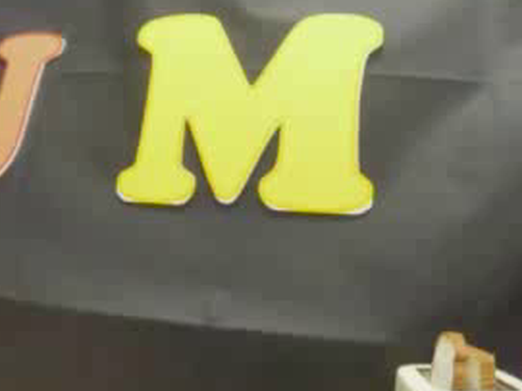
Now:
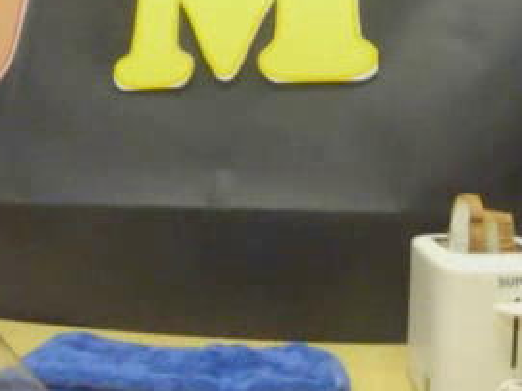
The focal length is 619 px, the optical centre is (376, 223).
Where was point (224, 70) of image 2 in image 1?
[225, 192]
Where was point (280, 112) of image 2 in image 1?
[277, 239]
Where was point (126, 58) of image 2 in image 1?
[129, 170]
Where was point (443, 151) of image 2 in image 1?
[430, 286]
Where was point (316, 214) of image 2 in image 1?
[307, 337]
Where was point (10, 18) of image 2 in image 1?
[17, 110]
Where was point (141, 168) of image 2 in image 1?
[140, 279]
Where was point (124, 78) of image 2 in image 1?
[126, 189]
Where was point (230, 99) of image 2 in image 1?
[229, 221]
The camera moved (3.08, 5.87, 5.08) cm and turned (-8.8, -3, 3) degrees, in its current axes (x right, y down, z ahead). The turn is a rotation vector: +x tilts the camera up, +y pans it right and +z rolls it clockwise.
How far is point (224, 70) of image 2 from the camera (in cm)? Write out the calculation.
Match in image 1: (225, 192)
Lens distortion: too large to triangulate
Estimated depth ~ 75.9 cm
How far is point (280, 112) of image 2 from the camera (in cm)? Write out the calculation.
Match in image 1: (277, 239)
Lens distortion: too large to triangulate
Estimated depth ~ 75.1 cm
